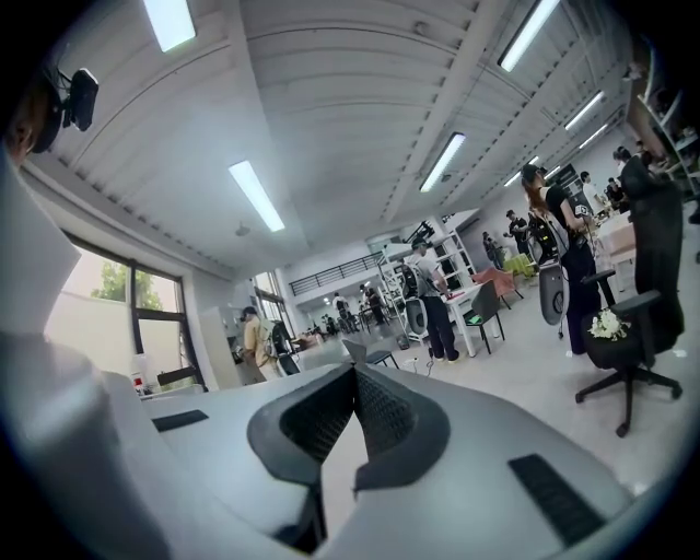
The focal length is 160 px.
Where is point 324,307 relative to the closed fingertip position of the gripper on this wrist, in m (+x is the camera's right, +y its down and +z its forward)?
(-0.753, 0.667, 4.113)

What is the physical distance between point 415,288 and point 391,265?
1.23m

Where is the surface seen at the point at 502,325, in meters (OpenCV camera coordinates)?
(2.128, 0.645, 1.845)

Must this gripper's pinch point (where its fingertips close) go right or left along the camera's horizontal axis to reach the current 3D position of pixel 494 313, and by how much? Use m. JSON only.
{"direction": "right", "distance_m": 1.581}

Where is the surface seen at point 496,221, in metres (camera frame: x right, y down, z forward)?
(3.873, -1.601, 3.533)

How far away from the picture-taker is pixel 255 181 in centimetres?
124.8

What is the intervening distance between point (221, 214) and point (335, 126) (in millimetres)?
1759

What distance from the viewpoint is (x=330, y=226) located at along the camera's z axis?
3.23 m

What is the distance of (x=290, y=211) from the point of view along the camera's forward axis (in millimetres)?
2194

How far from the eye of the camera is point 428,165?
2324 millimetres

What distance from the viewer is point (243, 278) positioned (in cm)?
308.6

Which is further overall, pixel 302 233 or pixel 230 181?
pixel 302 233

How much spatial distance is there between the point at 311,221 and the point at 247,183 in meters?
1.61

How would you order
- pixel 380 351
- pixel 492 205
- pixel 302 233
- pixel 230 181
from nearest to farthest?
1. pixel 230 181
2. pixel 380 351
3. pixel 302 233
4. pixel 492 205

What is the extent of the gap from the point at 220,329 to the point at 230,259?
1437mm

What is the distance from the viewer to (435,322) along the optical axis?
1793 mm

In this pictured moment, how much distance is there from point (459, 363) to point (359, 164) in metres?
2.84

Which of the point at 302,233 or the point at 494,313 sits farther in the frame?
the point at 302,233

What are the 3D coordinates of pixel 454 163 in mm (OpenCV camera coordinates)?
(1887, -2188, 2428)

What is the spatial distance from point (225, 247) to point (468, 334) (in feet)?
12.22

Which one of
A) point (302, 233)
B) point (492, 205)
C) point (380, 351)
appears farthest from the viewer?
point (492, 205)

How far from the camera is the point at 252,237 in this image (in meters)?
2.46

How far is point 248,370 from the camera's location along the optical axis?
196.1 centimetres

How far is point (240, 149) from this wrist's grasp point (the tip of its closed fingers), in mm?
1978

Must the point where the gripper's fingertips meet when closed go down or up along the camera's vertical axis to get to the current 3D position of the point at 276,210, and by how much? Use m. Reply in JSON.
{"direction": "up", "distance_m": 0.870}

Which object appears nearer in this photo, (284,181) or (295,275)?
(284,181)

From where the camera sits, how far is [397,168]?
2297 mm
